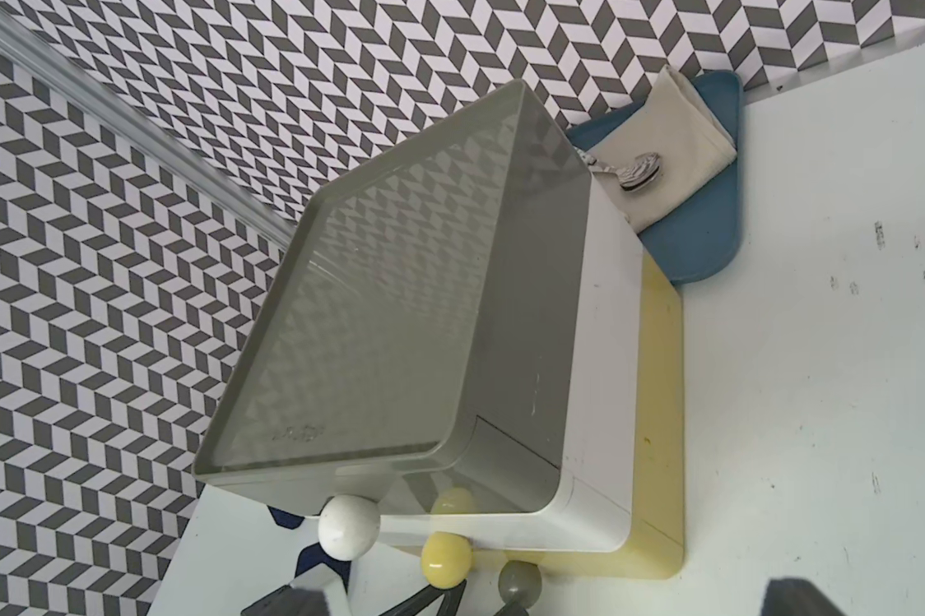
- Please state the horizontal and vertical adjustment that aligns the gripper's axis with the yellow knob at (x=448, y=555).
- The gripper should go 3.4 cm to the left and 16.8 cm down.
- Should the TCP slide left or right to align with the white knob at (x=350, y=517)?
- I'm going with left.
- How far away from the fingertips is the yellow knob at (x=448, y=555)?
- Approximately 22.5 cm.
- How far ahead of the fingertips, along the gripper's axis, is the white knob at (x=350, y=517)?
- Close to 12.0 cm.
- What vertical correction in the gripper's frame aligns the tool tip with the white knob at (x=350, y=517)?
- The gripper's vertical error to the white knob at (x=350, y=517), expressed in its own frame, is 11.4 cm down.
